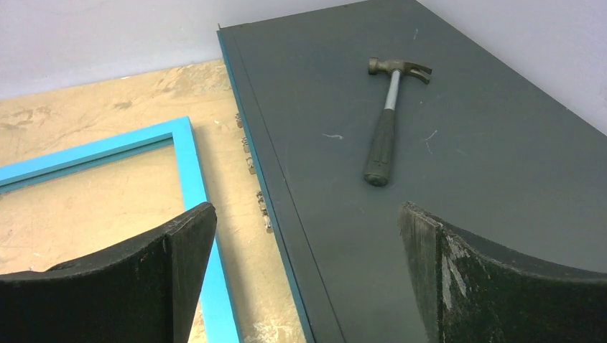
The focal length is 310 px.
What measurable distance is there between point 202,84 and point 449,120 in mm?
309

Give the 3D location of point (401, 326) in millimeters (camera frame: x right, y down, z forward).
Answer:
(57, 90, 177)

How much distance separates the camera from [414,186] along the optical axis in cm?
24.0

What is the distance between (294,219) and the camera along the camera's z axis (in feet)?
0.744

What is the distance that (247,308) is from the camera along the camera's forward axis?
0.228 m

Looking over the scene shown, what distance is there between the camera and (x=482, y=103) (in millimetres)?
294

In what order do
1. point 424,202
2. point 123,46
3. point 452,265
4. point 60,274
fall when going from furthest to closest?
point 123,46, point 424,202, point 452,265, point 60,274

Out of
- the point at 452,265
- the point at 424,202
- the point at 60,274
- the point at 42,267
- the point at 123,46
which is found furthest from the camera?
the point at 123,46

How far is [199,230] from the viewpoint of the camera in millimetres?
128

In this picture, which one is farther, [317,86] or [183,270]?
[317,86]

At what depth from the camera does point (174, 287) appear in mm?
105

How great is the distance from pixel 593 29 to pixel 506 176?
14.5cm

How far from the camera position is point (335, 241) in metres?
0.214

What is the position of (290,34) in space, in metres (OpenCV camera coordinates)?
(-0.017, -0.177, 0.404)

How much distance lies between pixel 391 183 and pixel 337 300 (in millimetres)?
101

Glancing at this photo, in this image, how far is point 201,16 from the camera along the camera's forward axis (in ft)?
1.439

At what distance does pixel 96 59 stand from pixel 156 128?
0.685 feet

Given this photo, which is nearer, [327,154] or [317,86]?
[327,154]

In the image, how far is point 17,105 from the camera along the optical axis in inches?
16.36

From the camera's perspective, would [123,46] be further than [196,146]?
Yes

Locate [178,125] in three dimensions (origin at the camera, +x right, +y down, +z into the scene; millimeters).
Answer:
(-134, -49, 337)

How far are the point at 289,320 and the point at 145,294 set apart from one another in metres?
0.156

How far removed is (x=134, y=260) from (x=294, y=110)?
0.783 feet
